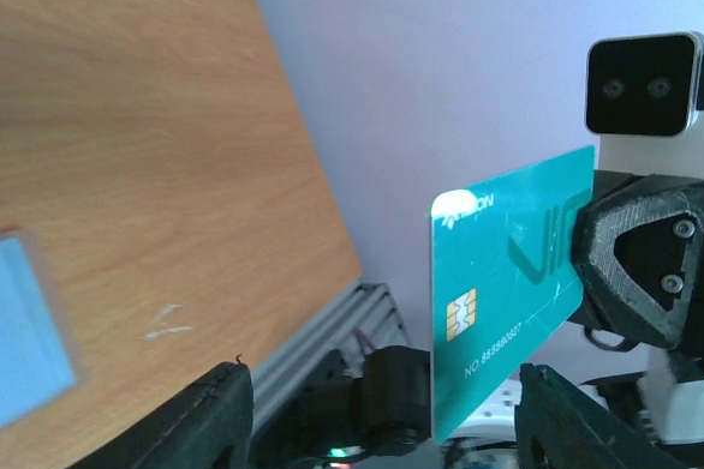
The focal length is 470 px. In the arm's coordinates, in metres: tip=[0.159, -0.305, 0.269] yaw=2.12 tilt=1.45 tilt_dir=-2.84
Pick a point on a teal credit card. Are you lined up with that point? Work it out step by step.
Teal credit card: at (506, 281)
Where the gripper would land if lowered straight down: (383, 389)
Gap right in the picture ≈ 0.007 m
Gap up in the picture ≈ 0.024 m
Picture right, in the arm's axes = (cos(yaw), sin(yaw)) = (cos(2.12), sin(2.12)) = (-0.522, 0.853)
Picture up, in the arm's axes = (-sin(yaw), cos(yaw)) = (-0.853, -0.522)
Move = gap right × picture right + gap up × picture up = 0.007 × (-0.522, 0.853) + 0.024 × (-0.853, -0.522) = (-0.024, -0.007) m
Target = tip + move = (0.159, -0.305) + (-0.024, -0.007) = (0.135, -0.312) m
Length of the move = √((-0.024)² + (-0.007)²) = 0.025 m
Lined up (within 0.02 m)? 0.025 ≥ 0.02, so no
